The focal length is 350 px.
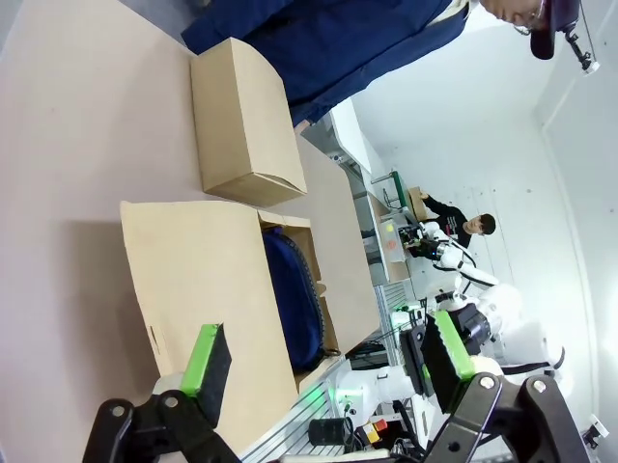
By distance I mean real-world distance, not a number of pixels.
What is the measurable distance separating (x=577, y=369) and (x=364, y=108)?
3587mm

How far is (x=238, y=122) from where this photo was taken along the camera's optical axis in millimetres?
458

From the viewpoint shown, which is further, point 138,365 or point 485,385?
point 138,365

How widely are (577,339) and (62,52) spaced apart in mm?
4240

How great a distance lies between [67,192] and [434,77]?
10.545 feet

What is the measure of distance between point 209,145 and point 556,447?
0.502 m

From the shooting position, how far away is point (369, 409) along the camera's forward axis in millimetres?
1068

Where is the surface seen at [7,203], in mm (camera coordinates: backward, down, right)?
(-217, -29, -256)

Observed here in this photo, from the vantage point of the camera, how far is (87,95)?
0.315 m

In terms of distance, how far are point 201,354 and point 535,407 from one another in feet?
0.358

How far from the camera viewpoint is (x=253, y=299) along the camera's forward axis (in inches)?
15.12

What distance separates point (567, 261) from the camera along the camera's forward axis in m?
3.026

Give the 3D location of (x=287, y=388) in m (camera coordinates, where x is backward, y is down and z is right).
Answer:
(-0.395, 0.183, -0.026)

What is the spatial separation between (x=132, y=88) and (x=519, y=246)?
3833 millimetres

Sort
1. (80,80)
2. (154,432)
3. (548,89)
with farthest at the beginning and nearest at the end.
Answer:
(548,89)
(80,80)
(154,432)

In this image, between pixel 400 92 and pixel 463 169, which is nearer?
pixel 400 92

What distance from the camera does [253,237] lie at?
41.8cm

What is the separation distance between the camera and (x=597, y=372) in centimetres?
262.1

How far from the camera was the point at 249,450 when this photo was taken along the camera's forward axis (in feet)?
2.005

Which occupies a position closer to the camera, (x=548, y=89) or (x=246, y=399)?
(x=246, y=399)

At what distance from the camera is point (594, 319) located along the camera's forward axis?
2743 millimetres

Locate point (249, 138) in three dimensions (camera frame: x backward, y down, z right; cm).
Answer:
(-45.7, -13.3, -8.0)

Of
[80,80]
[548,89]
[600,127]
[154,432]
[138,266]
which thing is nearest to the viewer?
[154,432]
